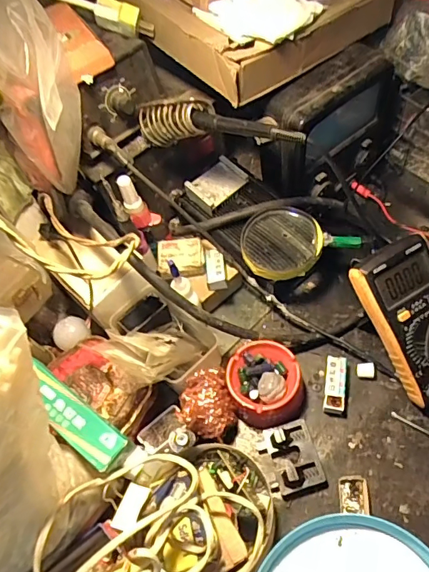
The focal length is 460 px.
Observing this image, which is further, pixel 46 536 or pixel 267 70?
pixel 267 70

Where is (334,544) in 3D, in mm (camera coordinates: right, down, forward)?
(108, 233, 394)

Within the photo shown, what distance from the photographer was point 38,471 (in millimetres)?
352

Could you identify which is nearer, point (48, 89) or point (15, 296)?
point (48, 89)

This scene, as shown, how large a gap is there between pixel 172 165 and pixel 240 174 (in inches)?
3.49

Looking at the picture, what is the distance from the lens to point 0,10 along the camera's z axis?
419mm

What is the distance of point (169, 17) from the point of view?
1.618ft

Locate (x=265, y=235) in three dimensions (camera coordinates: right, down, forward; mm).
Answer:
(63, -61, 555)

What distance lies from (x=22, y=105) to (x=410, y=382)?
46.7 centimetres

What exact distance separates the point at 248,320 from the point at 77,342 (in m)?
0.203

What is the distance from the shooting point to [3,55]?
42.4 centimetres

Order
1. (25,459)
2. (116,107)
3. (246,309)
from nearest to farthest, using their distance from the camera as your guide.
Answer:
(25,459) < (116,107) < (246,309)

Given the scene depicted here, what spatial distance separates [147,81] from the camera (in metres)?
0.523

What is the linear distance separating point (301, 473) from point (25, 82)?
45.0cm

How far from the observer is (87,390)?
484mm

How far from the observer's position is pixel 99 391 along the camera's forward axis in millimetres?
482

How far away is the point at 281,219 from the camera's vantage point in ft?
1.825

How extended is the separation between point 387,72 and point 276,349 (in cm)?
34.9

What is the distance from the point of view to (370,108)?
568 millimetres

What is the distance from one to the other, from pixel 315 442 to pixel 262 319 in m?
0.162

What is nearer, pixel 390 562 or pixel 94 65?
pixel 390 562

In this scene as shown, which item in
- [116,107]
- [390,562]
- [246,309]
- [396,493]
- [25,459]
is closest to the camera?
[25,459]

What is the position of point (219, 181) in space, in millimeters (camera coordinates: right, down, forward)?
(8, -134, 594)
